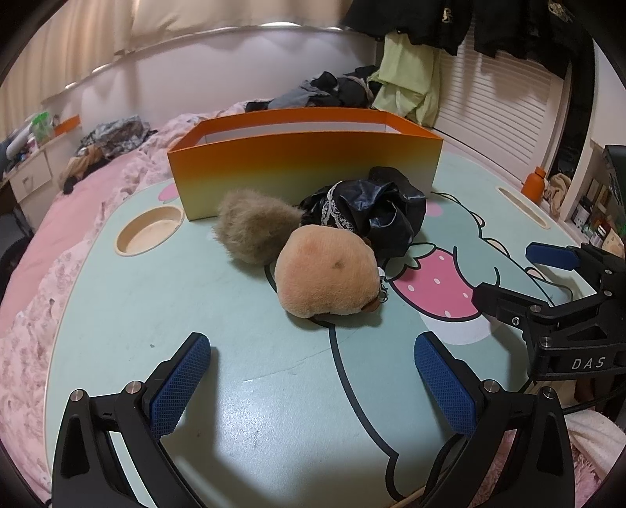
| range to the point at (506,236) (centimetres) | 19 |
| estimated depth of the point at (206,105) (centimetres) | 94 |
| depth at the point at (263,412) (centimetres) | 10 |
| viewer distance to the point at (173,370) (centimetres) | 8 |
